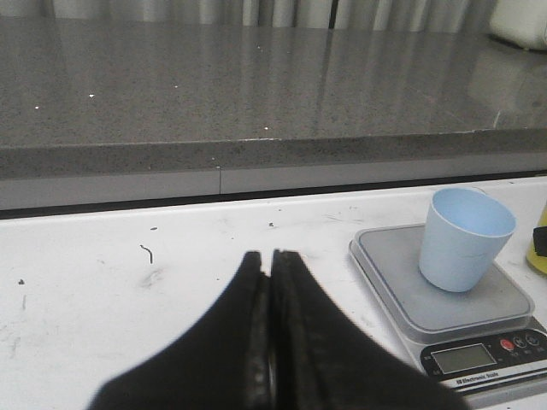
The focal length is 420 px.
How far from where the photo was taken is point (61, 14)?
3.213ft

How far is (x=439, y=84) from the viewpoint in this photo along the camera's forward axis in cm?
78.9

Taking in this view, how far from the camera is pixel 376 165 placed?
61.7 cm

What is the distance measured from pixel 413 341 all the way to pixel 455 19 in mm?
1111

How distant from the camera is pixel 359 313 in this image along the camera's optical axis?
17.06 inches

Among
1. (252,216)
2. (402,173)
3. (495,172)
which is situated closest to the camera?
(252,216)

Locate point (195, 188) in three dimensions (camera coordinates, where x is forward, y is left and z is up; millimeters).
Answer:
(563, 106, -3)

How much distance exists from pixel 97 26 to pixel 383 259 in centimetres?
82.8

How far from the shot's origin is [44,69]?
0.682 metres

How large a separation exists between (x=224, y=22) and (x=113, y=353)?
0.900m

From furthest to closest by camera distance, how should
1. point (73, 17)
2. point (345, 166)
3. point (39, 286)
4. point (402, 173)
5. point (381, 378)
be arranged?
point (73, 17)
point (402, 173)
point (345, 166)
point (39, 286)
point (381, 378)

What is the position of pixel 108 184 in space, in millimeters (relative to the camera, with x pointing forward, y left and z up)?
(525, 207, 2)

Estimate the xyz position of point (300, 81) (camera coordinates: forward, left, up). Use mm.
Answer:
(740, -46, 184)

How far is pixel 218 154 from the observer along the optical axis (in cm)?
53.4

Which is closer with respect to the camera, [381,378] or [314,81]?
[381,378]

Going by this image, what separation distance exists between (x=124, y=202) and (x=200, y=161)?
0.115 m

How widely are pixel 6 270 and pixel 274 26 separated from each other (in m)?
0.882

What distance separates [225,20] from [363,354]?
3.630ft

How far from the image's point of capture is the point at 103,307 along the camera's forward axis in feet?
1.353

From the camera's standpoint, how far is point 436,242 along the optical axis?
1.289 feet

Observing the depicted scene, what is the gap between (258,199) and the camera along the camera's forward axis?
23.35 inches

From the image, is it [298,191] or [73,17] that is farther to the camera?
[73,17]

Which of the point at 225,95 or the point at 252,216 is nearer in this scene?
the point at 252,216
